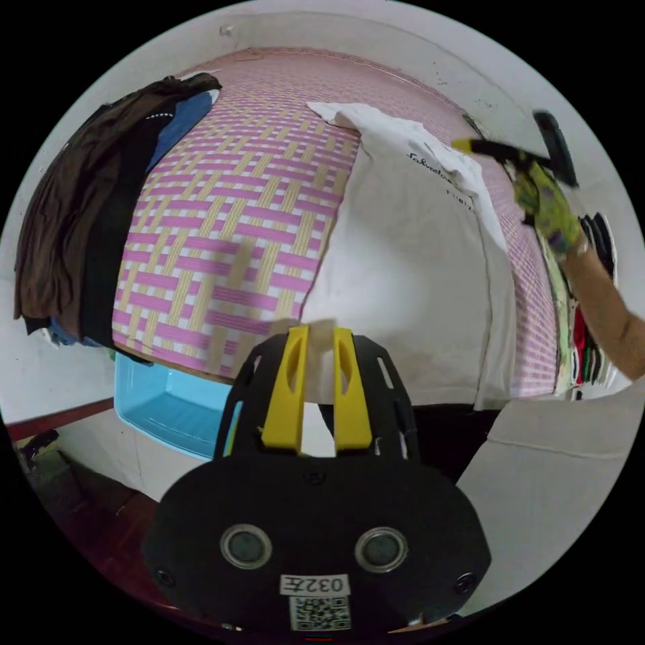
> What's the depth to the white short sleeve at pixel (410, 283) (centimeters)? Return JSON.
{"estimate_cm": 29.7}
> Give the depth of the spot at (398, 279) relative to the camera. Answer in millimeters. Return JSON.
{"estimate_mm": 292}
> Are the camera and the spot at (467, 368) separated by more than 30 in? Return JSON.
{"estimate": false}
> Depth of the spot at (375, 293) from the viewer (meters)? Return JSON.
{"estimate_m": 0.281}
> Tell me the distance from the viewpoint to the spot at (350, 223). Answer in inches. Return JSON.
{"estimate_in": 11.1}
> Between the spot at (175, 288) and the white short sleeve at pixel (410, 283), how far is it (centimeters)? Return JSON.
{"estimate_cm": 36.6}
